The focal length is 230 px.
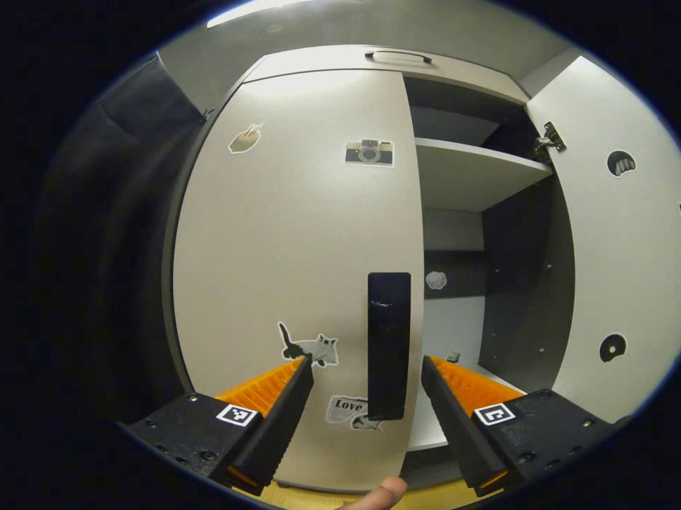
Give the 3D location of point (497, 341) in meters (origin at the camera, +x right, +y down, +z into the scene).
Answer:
(0.335, 0.215, 0.372)

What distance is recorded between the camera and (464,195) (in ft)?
1.250

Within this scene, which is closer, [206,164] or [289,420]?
[289,420]

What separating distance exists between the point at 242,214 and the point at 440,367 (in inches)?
8.23

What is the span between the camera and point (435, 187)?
0.362 m

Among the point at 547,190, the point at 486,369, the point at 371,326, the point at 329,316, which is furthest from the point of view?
the point at 486,369

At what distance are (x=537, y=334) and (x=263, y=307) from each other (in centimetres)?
40.8

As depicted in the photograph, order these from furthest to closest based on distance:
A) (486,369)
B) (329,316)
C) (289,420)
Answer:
(486,369)
(329,316)
(289,420)

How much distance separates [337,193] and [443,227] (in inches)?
14.39

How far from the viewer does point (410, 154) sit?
7.58 inches

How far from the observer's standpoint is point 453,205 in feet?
1.463

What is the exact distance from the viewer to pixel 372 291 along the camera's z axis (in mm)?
144

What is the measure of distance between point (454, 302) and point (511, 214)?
0.252 metres

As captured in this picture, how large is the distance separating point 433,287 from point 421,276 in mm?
317

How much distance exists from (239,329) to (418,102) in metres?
0.468

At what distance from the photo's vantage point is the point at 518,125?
0.828 feet

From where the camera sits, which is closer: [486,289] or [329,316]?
[329,316]

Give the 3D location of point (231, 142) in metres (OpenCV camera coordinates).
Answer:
(-0.129, -0.144, 0.208)

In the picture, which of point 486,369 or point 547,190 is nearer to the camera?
point 547,190

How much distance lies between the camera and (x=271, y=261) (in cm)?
18.6

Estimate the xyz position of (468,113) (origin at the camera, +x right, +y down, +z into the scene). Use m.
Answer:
(0.233, -0.315, 0.302)

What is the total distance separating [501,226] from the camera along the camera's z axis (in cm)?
38.1

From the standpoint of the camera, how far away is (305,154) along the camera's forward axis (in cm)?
19.9
